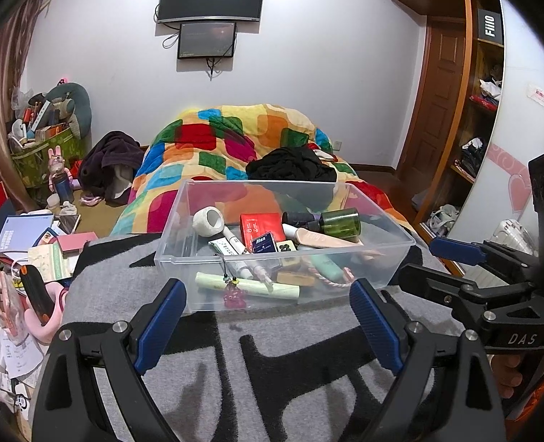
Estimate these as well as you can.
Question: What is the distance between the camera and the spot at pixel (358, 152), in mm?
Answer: 2139

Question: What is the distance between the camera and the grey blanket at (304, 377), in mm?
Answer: 147

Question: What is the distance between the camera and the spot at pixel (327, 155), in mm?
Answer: 880

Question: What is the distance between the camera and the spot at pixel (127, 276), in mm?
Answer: 204

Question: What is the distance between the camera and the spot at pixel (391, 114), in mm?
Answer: 1905

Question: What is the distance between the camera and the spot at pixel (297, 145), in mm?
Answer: 926

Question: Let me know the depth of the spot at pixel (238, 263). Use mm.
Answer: 164

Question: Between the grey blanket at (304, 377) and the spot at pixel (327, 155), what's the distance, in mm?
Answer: 861

